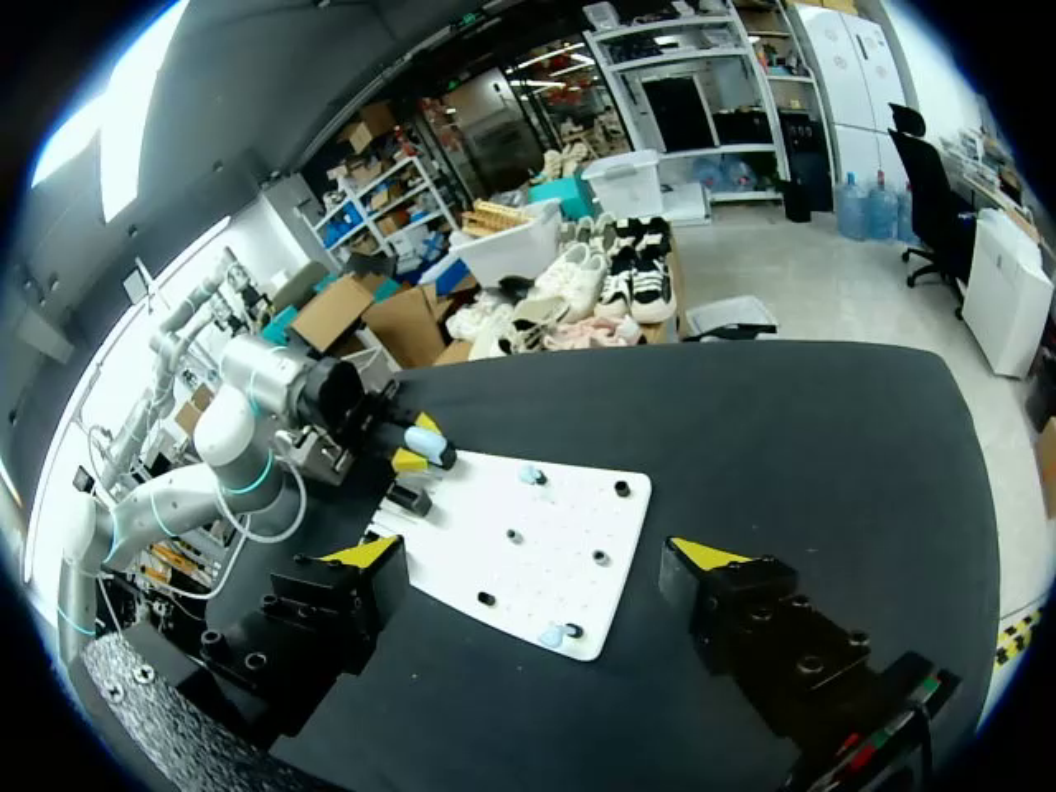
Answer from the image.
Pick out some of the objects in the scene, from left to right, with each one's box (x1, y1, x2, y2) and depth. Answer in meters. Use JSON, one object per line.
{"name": "cardboard box", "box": [289, 276, 373, 353], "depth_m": 1.247}
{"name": "cardboard box", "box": [350, 160, 391, 188], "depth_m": 2.872}
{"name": "cardboard box", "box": [363, 287, 446, 368], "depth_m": 1.599}
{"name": "cardboard box", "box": [370, 183, 404, 211], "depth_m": 2.953}
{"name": "white pegboard", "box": [371, 450, 652, 662], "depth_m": 0.272}
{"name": "cardboard box", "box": [376, 210, 409, 236], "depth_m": 3.316}
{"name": "cardboard box", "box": [434, 340, 472, 366], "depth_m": 1.095}
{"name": "white plastic bin", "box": [449, 198, 561, 287], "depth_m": 1.130}
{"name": "teal plastic bin", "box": [528, 175, 594, 221], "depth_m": 1.199}
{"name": "white sneaker", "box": [531, 243, 591, 299], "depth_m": 0.956}
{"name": "white sneaker", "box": [561, 254, 609, 323], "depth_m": 0.912}
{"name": "white plastic bin", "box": [582, 150, 663, 219], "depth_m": 1.081}
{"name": "black sneaker", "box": [594, 246, 639, 318], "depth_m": 0.843}
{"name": "black sneaker", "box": [630, 251, 676, 323], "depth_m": 0.776}

